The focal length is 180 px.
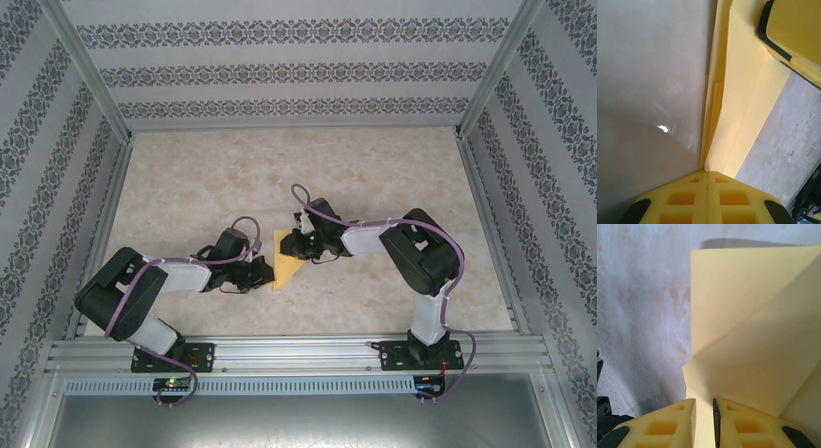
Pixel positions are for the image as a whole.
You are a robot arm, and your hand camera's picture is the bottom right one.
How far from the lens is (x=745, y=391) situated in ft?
0.268

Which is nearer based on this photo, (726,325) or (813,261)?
(813,261)

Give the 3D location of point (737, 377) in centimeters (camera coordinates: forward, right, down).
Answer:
(8.4, 1.3, 1.9)

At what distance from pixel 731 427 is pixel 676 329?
73mm

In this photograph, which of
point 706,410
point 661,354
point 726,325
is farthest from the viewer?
point 661,354

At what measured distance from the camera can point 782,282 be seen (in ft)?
0.206

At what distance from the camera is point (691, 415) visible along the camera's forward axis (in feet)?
0.241

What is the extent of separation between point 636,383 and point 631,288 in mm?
100

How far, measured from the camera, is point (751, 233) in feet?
0.231

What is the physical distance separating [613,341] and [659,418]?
197 millimetres

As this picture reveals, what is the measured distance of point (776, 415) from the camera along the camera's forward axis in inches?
2.90

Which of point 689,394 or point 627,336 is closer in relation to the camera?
point 689,394

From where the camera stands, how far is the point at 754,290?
71 mm

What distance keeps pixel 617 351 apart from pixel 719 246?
0.660ft

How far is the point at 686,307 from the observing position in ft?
0.354

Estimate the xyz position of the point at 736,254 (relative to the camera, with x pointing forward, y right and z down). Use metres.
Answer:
(0.074, 0.011, -0.033)

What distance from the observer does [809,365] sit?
0.202ft

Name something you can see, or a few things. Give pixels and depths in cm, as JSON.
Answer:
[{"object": "creased paper", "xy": [756, 317], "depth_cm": 7.2}]
